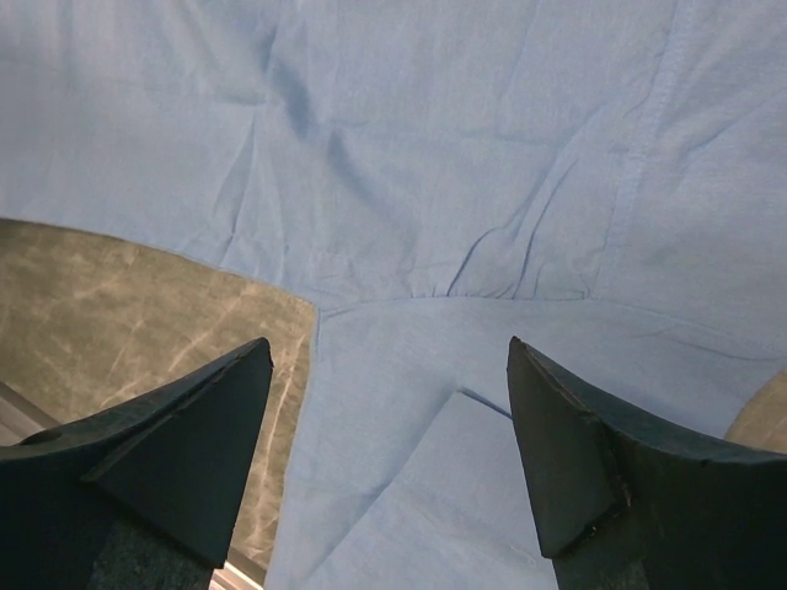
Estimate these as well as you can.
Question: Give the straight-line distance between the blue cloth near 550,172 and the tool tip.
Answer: 13.5 centimeters

